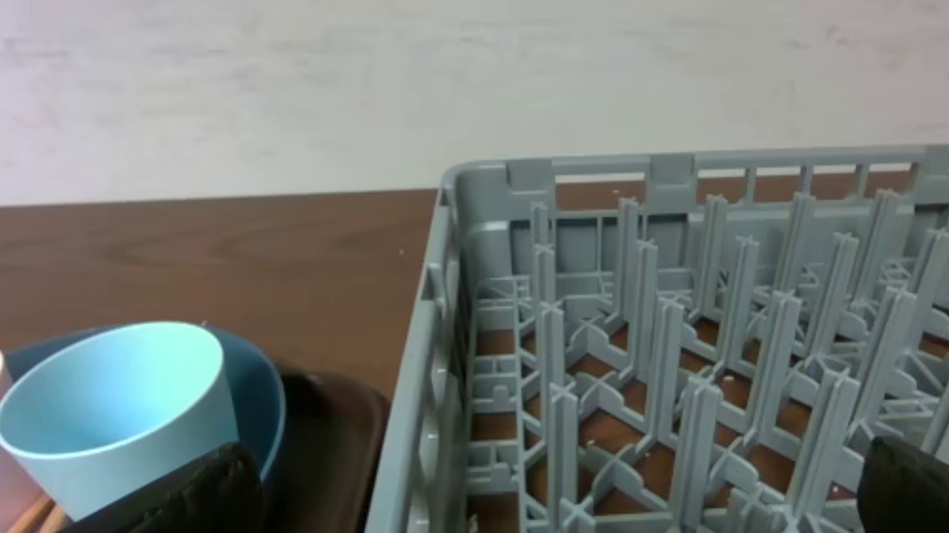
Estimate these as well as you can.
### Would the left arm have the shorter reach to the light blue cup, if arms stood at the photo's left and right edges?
Yes

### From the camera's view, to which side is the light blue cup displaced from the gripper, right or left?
Left

